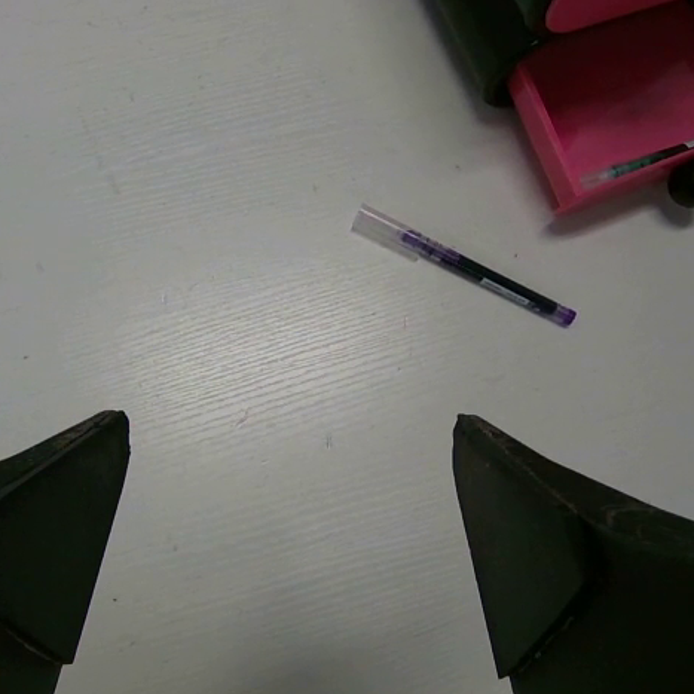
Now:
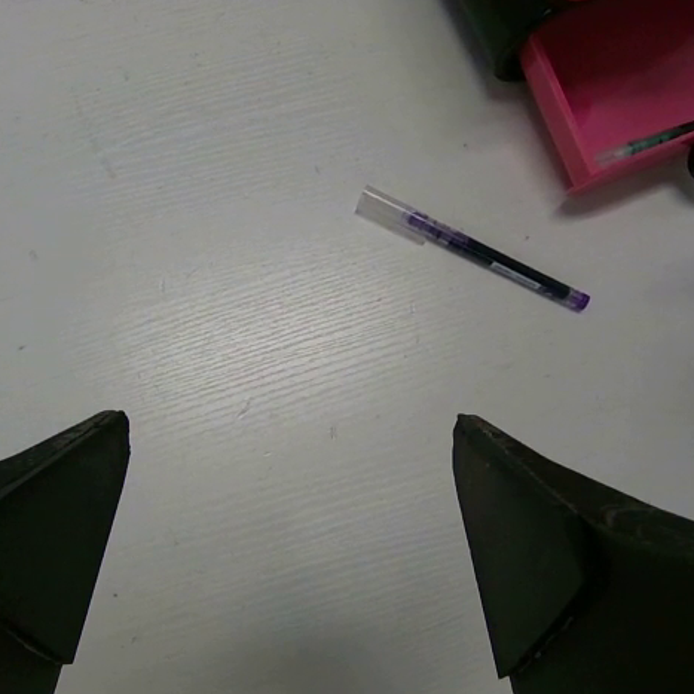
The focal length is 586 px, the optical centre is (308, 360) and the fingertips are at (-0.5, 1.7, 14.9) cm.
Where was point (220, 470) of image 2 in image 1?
[218, 477]
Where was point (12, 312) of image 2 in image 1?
[16, 323]
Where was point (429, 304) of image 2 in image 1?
[422, 318]
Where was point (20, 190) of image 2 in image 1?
[26, 205]
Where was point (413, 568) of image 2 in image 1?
[407, 574]
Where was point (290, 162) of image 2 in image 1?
[289, 181]
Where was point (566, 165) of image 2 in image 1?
[553, 187]
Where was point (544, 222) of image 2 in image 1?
[532, 240]
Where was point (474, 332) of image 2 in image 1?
[466, 345]
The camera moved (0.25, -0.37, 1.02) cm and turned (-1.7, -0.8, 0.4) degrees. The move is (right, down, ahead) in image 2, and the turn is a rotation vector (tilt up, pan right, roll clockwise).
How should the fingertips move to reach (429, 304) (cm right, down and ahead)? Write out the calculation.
Same point in image 1: (422, 318)
Lens distortion: small
Without the rotation = (422, 318) rotated by (1.7, 0.8, -0.4) degrees = (430, 300)
Parallax in y = 300 - 304 = -4 px, too small to triangulate
Depth by eye ~ 32.9 cm
Right of the camera = (x - centre x) * depth / focal length = (429 - 308) * 32.9 / 586 = 6.8 cm
Down from the camera = (y - centre y) * depth / focal length = (304 - 360) * 32.9 / 586 = -3.1 cm
From the fingertips = (right, down, depth) - fingertips = (6.8, -3.1, 32.9) - (-0.5, 1.7, 14.9) = (7.3, -4.8, 18.0) cm
Would closing now pinch that exact spot? no
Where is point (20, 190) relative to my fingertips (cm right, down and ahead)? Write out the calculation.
Same point in image 1: (26, 205)
Lens distortion: small
Without the rotation = (26, 205) rotated by (1.7, 0.8, -0.4) degrees = (33, 189)
Parallax in x = 33 - 20 = 13 px
Pixels from centre = 33 - 308 = -275 px
Depth = (focal length * move right - pixels from centre * move ahead) / parallax = (586 * 0.25 - (-275) * 1.02) / 13 = (146.5 - (-280.5)) / 13 = 427 / 13 = 32.8 cm
Right of the camera ~ -16.3 cm
Down from the camera ~ -9.6 cm
From the fingertips = (right, down, depth) - fingertips = (-16.3, -9.6, 32.8) - (-0.5, 1.7, 14.9) = (-15.8, -11.3, 17.9) cm
Would closing now pinch that exact spot? no
